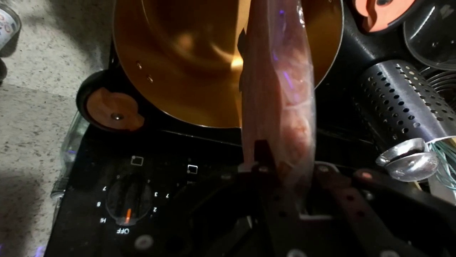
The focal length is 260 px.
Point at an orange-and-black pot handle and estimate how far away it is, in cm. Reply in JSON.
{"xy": [112, 109], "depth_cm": 27.4}
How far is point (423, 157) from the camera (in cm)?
31.4
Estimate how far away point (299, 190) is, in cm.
12.0
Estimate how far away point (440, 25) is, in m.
0.451
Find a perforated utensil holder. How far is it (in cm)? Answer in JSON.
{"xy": [406, 103], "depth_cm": 39.5}
